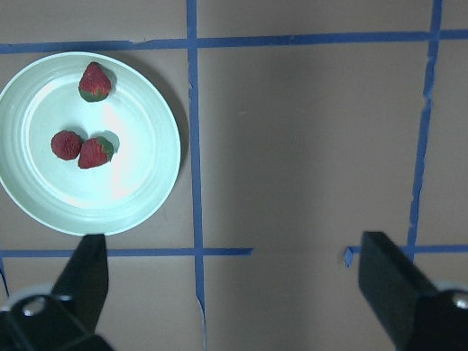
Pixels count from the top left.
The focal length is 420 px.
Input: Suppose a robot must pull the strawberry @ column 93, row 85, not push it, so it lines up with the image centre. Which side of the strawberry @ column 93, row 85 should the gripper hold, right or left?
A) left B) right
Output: B
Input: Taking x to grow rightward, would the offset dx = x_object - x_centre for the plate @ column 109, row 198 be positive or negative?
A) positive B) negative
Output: B
